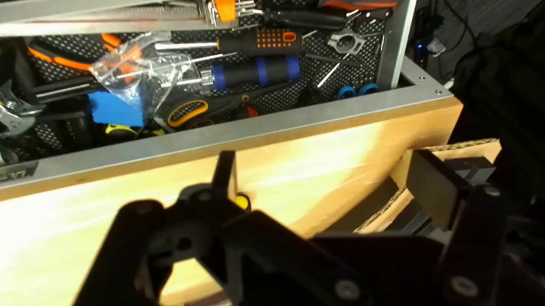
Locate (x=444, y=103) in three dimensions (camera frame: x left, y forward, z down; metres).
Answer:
(-0.268, 0.491, -0.079)

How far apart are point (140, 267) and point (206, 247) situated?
3.1 cm

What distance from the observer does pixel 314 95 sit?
52.2 centimetres

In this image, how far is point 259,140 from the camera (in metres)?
0.44

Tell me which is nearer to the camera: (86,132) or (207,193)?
(207,193)

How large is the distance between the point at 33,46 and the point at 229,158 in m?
0.35

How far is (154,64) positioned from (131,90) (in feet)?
0.15

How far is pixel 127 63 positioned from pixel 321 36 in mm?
273

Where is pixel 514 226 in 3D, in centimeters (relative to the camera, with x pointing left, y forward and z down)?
(-8.1, 10.6, 2.4)

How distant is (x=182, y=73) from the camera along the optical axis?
431 millimetres

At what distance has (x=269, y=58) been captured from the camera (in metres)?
0.45

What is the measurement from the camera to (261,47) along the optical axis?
43.1 centimetres

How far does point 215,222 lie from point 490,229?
80mm

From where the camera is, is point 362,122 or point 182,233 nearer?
point 182,233

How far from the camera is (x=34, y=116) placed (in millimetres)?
382

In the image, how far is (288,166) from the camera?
46.5cm

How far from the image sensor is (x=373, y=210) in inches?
23.20

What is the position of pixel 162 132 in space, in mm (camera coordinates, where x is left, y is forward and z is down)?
(166, 467, -32)

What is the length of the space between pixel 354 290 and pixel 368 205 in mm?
536

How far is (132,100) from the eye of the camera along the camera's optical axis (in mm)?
409

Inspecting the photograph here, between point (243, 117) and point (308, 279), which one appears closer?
point (308, 279)

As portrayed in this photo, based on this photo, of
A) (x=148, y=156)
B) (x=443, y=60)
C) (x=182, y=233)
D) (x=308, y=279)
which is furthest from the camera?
(x=443, y=60)

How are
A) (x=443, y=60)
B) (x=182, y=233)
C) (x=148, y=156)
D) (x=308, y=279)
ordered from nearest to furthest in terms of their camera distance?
(x=308, y=279), (x=182, y=233), (x=148, y=156), (x=443, y=60)
